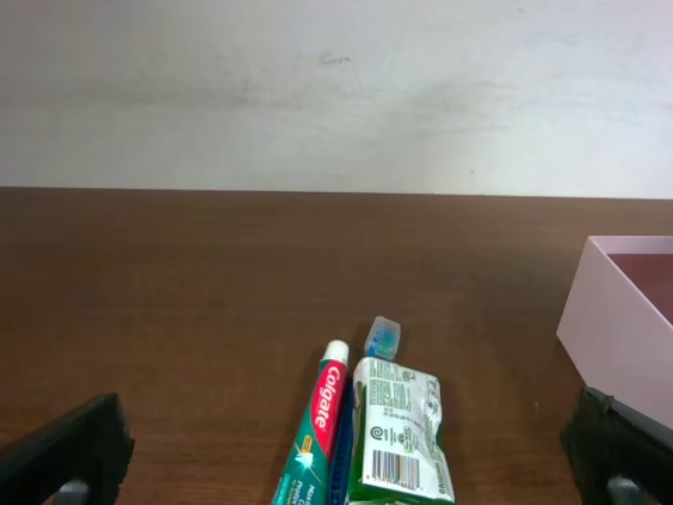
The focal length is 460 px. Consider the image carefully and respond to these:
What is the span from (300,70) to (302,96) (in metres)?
0.029

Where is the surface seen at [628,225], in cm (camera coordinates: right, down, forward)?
(35.7, -3.3, 54.0)

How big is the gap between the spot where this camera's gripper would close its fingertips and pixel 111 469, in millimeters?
48

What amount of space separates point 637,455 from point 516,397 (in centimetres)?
26.2

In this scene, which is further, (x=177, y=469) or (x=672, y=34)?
(x=672, y=34)

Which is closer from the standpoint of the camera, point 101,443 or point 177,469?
point 101,443

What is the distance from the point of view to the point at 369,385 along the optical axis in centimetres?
26.6

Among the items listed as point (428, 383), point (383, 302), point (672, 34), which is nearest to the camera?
point (428, 383)

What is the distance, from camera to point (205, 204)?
1.948 feet

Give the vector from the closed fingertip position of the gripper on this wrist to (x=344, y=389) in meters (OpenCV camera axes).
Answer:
(0.003, 0.056, 0.206)

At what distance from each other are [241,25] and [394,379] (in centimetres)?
44.4

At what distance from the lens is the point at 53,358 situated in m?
0.350

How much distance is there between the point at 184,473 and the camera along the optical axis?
0.873 feet

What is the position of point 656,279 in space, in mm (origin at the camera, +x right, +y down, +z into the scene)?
(248, 21, 340)

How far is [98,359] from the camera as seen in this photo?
0.348 meters

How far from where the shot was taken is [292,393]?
1.044 feet

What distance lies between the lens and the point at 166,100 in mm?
574

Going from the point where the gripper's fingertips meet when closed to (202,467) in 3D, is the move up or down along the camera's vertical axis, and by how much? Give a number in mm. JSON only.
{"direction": "down", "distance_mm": 93}

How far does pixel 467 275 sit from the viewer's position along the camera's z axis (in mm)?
446

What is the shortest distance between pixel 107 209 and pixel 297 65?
298mm

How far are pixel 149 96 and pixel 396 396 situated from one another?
1.626 feet

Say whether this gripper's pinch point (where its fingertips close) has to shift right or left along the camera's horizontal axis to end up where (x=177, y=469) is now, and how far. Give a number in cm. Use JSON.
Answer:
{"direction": "left", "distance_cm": 9.5}

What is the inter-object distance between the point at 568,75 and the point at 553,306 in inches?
11.96

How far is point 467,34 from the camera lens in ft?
1.693

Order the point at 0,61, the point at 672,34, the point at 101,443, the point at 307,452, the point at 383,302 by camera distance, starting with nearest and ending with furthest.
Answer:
the point at 101,443, the point at 307,452, the point at 383,302, the point at 672,34, the point at 0,61

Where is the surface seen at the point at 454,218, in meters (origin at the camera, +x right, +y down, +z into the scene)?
(0.147, -0.043, 0.560)

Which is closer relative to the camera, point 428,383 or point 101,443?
point 101,443
